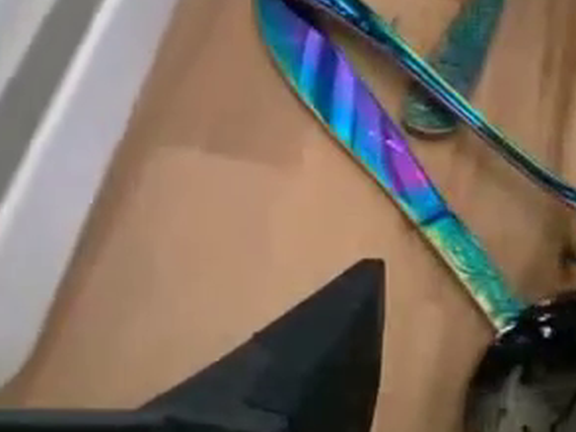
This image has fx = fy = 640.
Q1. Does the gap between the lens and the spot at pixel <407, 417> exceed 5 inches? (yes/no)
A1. Yes

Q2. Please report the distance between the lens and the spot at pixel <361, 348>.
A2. 3.4 inches

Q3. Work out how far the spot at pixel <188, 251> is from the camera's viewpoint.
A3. 7.2 inches

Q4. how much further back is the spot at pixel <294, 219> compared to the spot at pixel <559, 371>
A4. 1.6 inches

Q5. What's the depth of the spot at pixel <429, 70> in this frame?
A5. 7.8 inches

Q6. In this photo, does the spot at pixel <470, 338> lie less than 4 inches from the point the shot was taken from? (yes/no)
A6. No

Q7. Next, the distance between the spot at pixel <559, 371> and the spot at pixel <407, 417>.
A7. 1.5 inches

